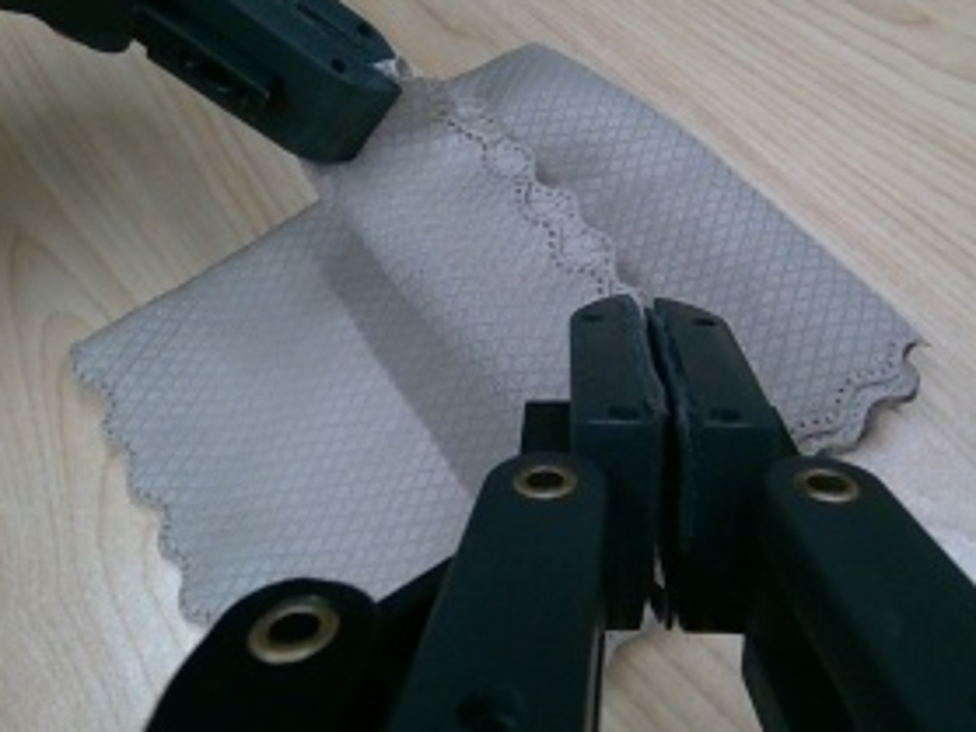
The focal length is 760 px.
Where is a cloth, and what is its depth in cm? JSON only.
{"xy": [320, 383], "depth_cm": 16.4}
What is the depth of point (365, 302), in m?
0.173
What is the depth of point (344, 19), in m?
0.141
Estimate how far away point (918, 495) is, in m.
0.141
